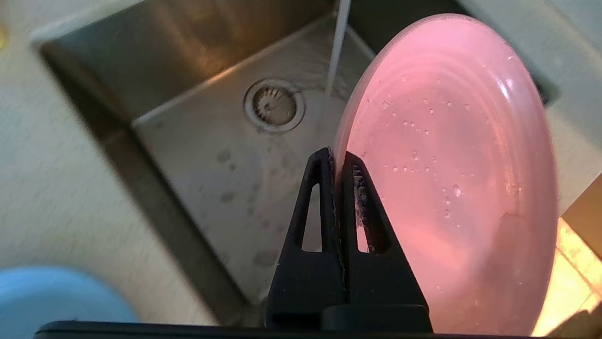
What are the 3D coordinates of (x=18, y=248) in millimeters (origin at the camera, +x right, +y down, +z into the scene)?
(-250, 68, 272)

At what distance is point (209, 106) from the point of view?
1.885ft

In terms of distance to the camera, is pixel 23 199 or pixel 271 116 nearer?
pixel 23 199

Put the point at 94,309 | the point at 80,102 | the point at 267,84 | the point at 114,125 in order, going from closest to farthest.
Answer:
the point at 94,309 < the point at 80,102 < the point at 114,125 < the point at 267,84

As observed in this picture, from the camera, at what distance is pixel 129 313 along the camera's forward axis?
0.259 meters

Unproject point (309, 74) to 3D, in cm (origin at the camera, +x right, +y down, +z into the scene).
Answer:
(1.9, -19.5, 61.7)

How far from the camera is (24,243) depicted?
0.901 feet

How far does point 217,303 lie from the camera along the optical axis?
0.456 meters

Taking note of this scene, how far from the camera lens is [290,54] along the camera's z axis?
0.625m

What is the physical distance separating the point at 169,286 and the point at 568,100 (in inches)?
20.38

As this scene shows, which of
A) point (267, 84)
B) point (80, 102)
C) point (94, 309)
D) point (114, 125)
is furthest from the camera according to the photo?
point (267, 84)

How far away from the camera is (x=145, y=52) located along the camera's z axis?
0.448 meters

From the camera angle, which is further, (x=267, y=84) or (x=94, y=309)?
(x=267, y=84)

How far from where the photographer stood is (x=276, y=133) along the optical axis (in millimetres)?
575

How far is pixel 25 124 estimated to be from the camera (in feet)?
1.012

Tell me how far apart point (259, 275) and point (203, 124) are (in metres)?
0.285

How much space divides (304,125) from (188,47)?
235 millimetres

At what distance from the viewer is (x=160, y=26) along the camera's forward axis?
0.427 metres

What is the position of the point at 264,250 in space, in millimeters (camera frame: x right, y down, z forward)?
(-59, 129, 510)

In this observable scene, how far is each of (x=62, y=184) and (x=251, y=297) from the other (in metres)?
0.305

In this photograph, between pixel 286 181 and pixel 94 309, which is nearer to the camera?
pixel 94 309

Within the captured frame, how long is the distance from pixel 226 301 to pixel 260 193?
180 mm

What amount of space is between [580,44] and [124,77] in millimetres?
648
